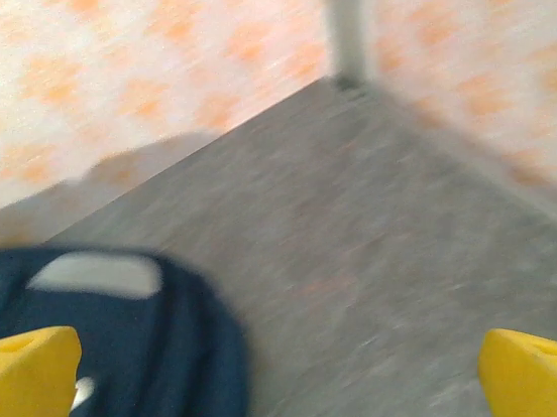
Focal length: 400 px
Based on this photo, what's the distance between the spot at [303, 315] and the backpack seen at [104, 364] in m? 0.160 meters
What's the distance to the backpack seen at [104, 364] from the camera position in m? 0.281 meters
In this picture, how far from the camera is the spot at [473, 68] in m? 0.408 meters
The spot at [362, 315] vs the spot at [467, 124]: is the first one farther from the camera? no
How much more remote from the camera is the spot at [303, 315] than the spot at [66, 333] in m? 0.256 meters
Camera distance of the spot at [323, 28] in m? 0.527 meters
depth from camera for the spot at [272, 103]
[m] 0.554 meters
